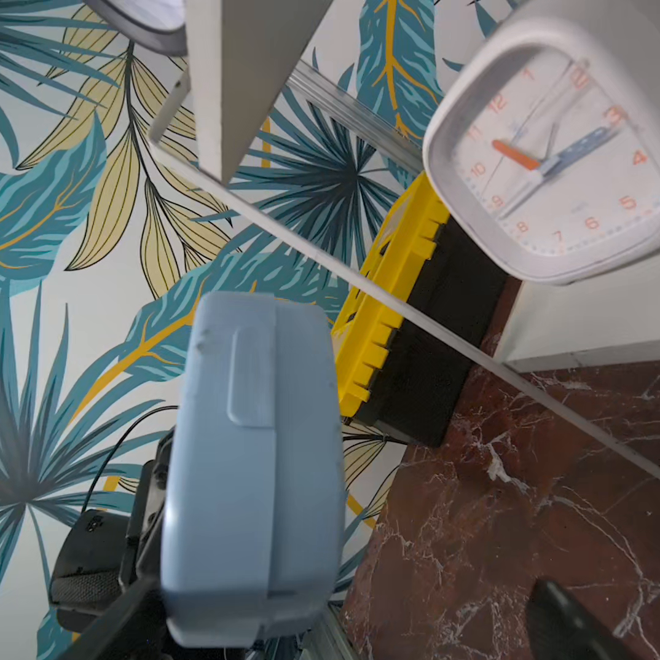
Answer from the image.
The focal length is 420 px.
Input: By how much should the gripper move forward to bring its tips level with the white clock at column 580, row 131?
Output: 10.2 centimetres
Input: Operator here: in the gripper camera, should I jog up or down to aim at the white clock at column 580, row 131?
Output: Up
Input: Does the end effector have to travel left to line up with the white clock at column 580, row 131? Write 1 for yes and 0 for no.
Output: 0
